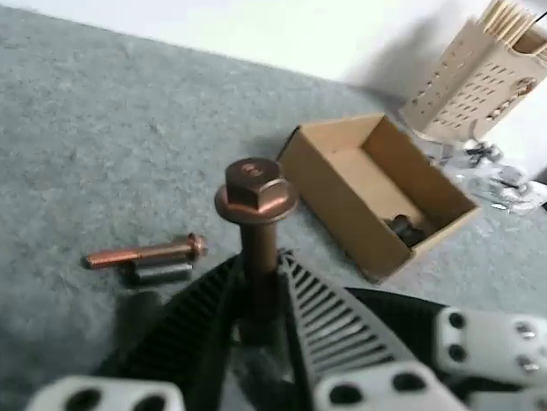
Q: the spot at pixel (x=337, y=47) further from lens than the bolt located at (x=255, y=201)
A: yep
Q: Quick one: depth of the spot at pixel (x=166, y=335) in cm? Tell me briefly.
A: Depth: 9.4 cm.
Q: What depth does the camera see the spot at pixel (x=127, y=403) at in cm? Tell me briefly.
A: Approximately 6.9 cm.
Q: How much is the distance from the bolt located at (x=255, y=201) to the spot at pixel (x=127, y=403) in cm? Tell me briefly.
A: Somewhere around 5.1 cm.
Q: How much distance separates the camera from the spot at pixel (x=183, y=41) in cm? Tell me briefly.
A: The depth is 46.7 cm.
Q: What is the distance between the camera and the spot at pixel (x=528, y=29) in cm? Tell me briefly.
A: It's about 51.4 cm away.
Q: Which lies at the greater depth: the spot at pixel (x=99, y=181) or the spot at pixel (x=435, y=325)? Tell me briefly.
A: The spot at pixel (x=99, y=181) lies farther out.
